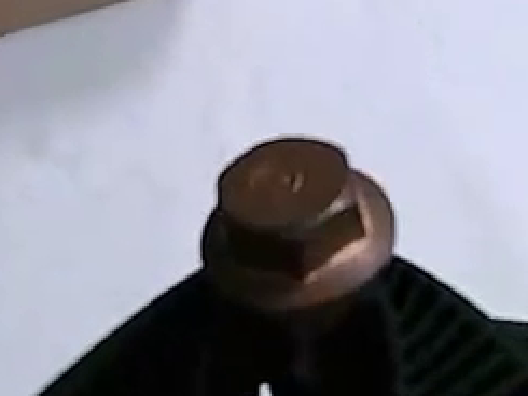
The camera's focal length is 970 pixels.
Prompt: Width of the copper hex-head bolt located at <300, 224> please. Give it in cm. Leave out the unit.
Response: 2.1

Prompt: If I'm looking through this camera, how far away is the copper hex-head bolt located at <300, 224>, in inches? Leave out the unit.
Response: 4.4

